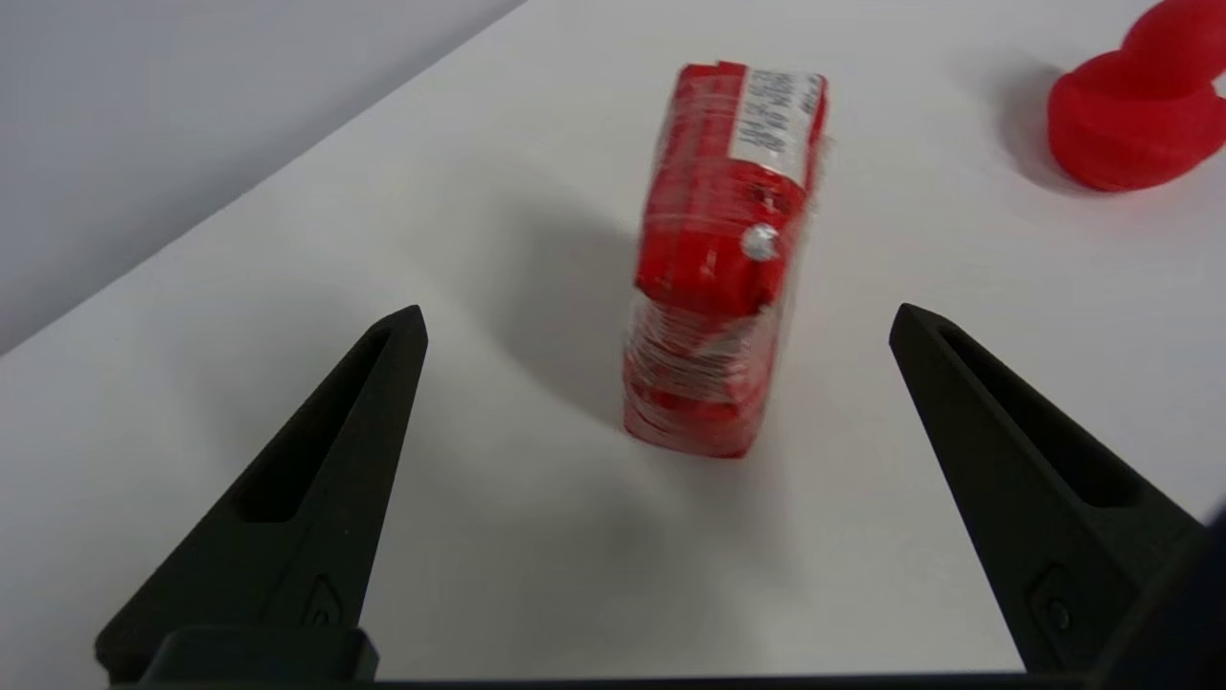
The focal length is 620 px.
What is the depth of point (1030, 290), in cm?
18.7
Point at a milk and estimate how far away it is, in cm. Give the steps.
Location: (719, 277)
Opposite edges: (639, 239), (790, 272)
Size in the image = √((790 - 639)² + (272 - 239)²) = 155 px
Actual size ≈ 2.6 cm
Distance = focal length × actual size / size in the image = 620 × 2.6 / 155 = 10.4 cm
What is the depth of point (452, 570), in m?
0.166
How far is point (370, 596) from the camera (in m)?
0.165
